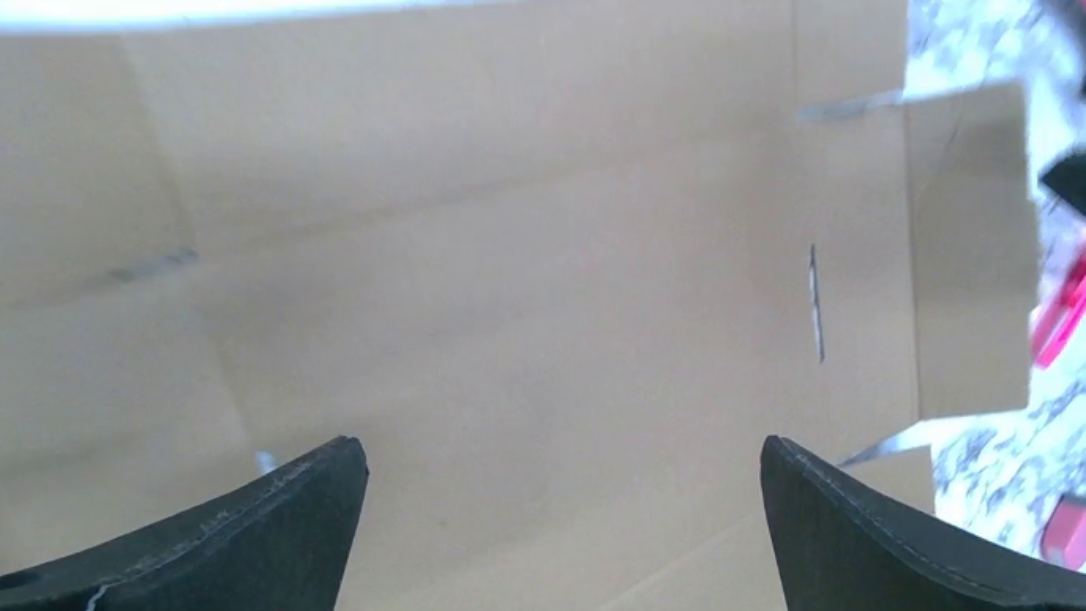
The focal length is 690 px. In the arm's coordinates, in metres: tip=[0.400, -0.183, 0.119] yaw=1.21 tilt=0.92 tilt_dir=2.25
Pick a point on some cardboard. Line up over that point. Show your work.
Cardboard: at (505, 198)
Where the gripper would land: (404, 390)
Offset right in the image ≈ 0.039 m
Offset up in the image ≈ 0.067 m
Image right, in the arm's axes = (cos(yaw), sin(yaw)) = (cos(1.21), sin(1.21)) = (0.353, 0.936)
Image up, in the arm's axes = (-sin(yaw), cos(yaw)) = (-0.936, 0.353)
Move = offset right × image right + offset up × image up = 0.039 × (0.353, 0.936) + 0.067 × (-0.936, 0.353) = (-0.049, 0.060) m
Goal = tip + move = (0.400, -0.183) + (-0.049, 0.060) = (0.351, -0.123) m
Distance to move = √((-0.049)² + 0.060²) = 0.077 m
Lined up before moving (within 0.02 m)? 0.077 ≥ 0.02, so no
